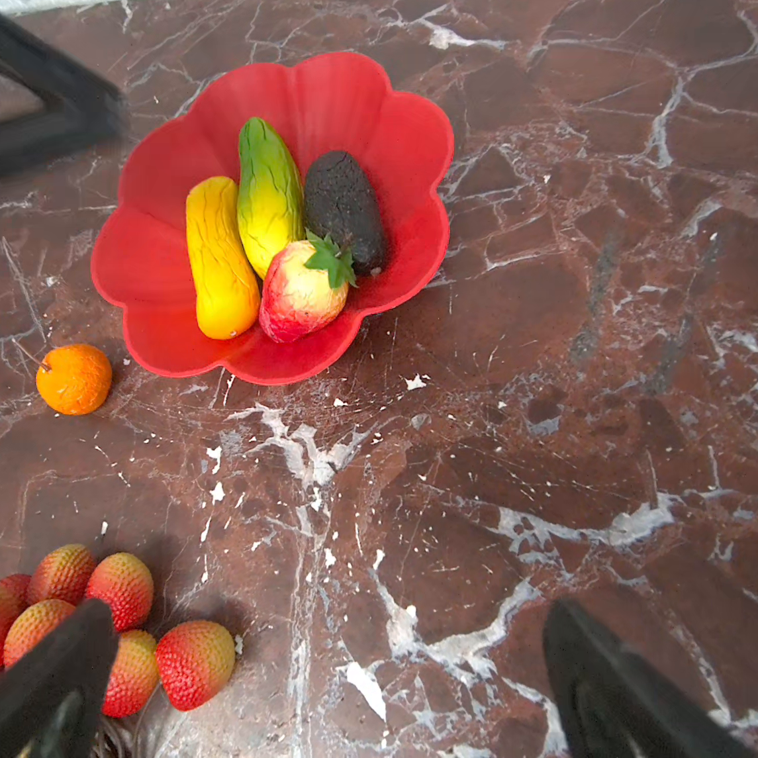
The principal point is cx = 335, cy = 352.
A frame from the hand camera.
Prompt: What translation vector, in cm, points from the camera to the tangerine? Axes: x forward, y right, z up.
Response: (30.7, -17.2, -1.4)

